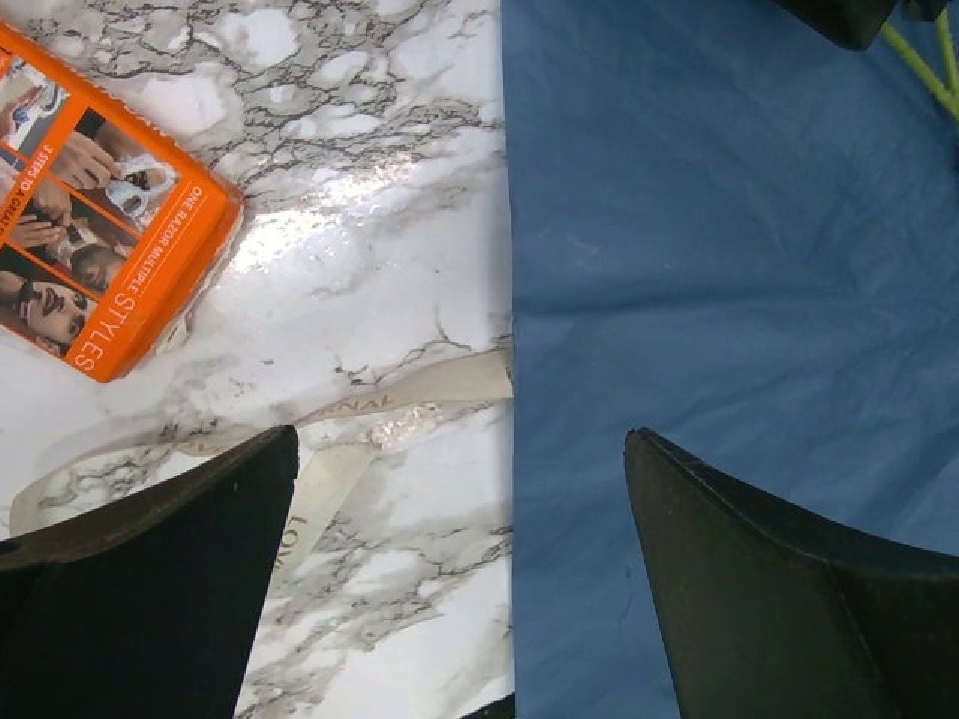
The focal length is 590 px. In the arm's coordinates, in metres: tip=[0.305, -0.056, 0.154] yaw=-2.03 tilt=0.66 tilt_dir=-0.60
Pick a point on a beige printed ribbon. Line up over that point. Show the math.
Beige printed ribbon: pixel (477, 378)
Going straight down, the gripper lands at: (440, 342)
Offset right in the image ~ 0.018 m
Offset up in the image ~ -0.018 m
Image right, in the arm's axes = (cos(yaw), sin(yaw)) = (cos(-2.03), sin(-2.03)) = (-0.443, -0.896)
Image up, in the arm's axes = (-sin(yaw), cos(yaw)) = (0.896, -0.443)
Move = offset right * image right + offset up * image up = 0.018 * (-0.443, -0.896) + (-0.018) * (0.896, -0.443) = (-0.024, -0.008) m
Goal = tip + move = (0.305, -0.056) + (-0.024, -0.008) = (0.281, -0.064) m
Distance to move = sqrt((-0.024)**2 + (-0.008)**2) = 0.025 m
Lined up before the move (within 0.02 m)? 0.025 >= 0.02, so no
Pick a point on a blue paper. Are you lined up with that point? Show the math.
Blue paper: pixel (734, 183)
Going straight down, the gripper lands at: (440, 342)
Offset right in the image ~ 0.141 m
Offset up in the image ~ 0.073 m
Image right, in the arm's axes = (cos(yaw), sin(yaw)) = (cos(-2.03), sin(-2.03)) = (-0.443, -0.896)
Image up, in the arm's axes = (-sin(yaw), cos(yaw)) = (0.896, -0.443)
Move = offset right * image right + offset up * image up = 0.141 * (-0.443, -0.896) + 0.073 * (0.896, -0.443) = (0.003, -0.159) m
Goal = tip + move = (0.305, -0.056) + (0.003, -0.159) = (0.308, -0.215) m
Distance to move = sqrt(0.003**2 + (-0.159)**2) = 0.159 m
Lined up (within 0.02 m)? 0.159 >= 0.02, so no
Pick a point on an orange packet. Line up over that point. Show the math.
Orange packet: pixel (117, 223)
Going straight down, the gripper lands at: (440, 342)
Offset right in the image ~ -0.128 m
Offset up in the image ~ 0.056 m
Image right, in the arm's axes = (cos(yaw), sin(yaw)) = (cos(-2.03), sin(-2.03)) = (-0.443, -0.896)
Image up, in the arm's axes = (-sin(yaw), cos(yaw)) = (0.896, -0.443)
Move = offset right * image right + offset up * image up = -0.128 * (-0.443, -0.896) + 0.056 * (0.896, -0.443) = (0.107, 0.090) m
Goal = tip + move = (0.305, -0.056) + (0.107, 0.090) = (0.412, 0.034) m
Distance to move = sqrt(0.107**2 + 0.090**2) = 0.140 m
Lined up before the move (within 0.02 m)? 0.140 >= 0.02, so no
